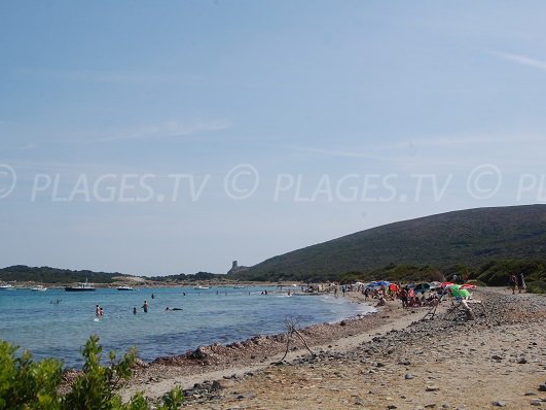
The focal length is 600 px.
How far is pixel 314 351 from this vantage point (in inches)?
741

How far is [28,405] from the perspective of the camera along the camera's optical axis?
400cm

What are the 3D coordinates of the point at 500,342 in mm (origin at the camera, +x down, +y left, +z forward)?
(3282, -5431, 14351)

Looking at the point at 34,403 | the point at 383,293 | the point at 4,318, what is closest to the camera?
the point at 34,403

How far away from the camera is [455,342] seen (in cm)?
1506

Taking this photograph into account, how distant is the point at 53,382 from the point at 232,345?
703 inches

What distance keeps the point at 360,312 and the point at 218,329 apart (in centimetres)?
1410

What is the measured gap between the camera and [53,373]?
4282 millimetres

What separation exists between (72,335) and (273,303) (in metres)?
32.0

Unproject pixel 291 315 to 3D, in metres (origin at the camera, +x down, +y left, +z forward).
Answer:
(7.73, -1.29, 41.88)

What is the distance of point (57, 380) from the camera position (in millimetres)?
4337

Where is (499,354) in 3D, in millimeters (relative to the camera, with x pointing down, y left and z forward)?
(3053, -4613, 12246)

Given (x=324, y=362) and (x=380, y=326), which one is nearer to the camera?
(x=324, y=362)

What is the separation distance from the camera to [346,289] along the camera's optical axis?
78228mm

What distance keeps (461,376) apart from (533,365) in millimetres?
1578

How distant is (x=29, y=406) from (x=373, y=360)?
393 inches

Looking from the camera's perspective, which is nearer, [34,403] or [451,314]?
[34,403]

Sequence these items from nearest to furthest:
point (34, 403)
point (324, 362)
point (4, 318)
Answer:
point (34, 403)
point (324, 362)
point (4, 318)

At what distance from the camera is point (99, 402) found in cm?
424

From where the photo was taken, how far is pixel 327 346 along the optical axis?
21.1m

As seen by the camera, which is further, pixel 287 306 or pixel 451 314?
pixel 287 306

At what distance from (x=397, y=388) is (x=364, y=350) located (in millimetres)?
6462

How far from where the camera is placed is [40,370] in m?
4.08
